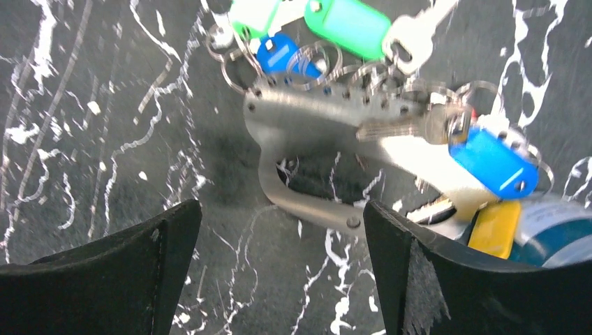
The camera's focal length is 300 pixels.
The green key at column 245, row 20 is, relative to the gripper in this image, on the left.
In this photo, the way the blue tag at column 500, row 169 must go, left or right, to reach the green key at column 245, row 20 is left.
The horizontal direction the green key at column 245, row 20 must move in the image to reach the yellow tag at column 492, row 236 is right.
